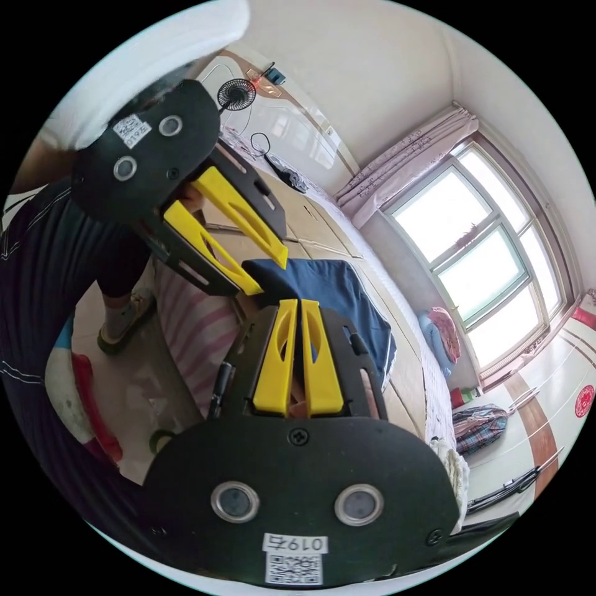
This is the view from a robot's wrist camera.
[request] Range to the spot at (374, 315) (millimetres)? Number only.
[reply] 578
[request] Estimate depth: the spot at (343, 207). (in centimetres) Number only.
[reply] 283.1
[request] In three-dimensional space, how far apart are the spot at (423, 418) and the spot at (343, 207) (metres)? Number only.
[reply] 3.194
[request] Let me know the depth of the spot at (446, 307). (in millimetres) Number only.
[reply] 2364
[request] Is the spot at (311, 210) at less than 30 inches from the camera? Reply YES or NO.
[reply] NO
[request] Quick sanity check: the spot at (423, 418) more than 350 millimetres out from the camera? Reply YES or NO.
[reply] YES
